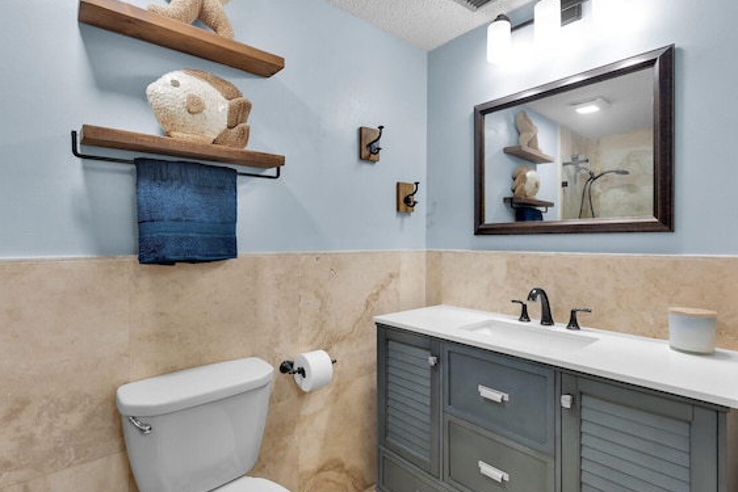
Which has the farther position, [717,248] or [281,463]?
[281,463]

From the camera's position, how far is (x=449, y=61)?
2179 millimetres

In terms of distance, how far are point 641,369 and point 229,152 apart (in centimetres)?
145

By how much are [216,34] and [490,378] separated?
61.0 inches

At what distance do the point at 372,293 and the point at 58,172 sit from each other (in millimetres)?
1322

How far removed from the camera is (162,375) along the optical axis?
140cm

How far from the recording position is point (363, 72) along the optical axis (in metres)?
2.01

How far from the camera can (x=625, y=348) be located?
1344mm

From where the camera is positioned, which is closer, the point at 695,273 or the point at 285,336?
the point at 695,273

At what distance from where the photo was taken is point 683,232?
1.39 m

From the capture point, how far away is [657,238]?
1.45 metres

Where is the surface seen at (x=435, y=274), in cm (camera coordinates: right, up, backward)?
(38, -16, -225)

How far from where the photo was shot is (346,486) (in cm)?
195

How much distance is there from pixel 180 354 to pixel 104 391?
0.78ft

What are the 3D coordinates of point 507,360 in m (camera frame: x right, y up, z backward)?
(0.47, -0.39, -1.35)

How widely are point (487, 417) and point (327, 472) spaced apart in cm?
88

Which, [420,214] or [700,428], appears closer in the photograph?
[700,428]

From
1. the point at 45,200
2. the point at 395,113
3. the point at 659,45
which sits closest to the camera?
the point at 45,200

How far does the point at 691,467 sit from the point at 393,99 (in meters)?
1.90

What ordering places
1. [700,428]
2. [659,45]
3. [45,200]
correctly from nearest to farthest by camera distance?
[700,428]
[45,200]
[659,45]

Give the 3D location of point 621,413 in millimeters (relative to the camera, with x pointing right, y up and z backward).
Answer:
(697, -462, -1083)

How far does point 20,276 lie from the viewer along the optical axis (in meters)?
1.18

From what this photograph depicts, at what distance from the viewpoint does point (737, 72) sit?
1.28 meters
